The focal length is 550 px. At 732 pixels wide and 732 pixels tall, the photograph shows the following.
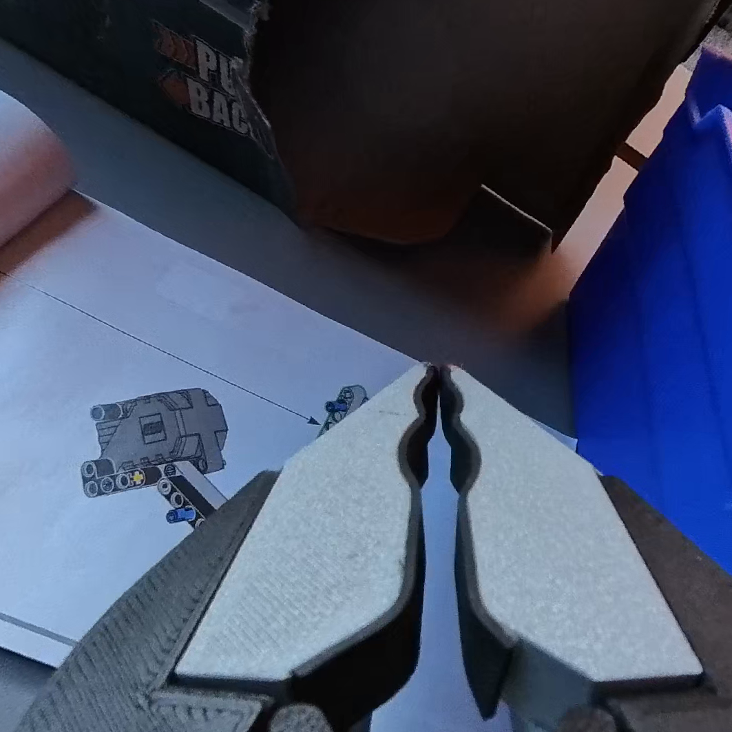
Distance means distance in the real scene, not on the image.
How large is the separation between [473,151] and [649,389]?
0.124 meters

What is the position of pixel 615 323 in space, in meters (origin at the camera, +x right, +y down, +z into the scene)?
(0.092, -0.014, 0.190)

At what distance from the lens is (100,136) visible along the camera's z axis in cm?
23.2

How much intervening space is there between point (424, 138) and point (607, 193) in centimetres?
14.6

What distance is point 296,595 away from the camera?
0.239 ft

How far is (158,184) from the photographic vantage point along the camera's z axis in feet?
0.739

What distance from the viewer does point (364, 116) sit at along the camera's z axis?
0.203 meters

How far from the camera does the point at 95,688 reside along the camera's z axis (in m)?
0.064

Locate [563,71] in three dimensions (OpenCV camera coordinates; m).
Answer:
(0.074, -0.105, 0.204)

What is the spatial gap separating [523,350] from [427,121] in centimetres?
9.2

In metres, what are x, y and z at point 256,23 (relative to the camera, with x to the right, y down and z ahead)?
(-0.028, -0.098, 0.180)

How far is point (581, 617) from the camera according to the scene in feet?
0.212

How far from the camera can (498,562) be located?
0.074 meters

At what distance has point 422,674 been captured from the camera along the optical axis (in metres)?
0.144

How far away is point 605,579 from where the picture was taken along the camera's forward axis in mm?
70
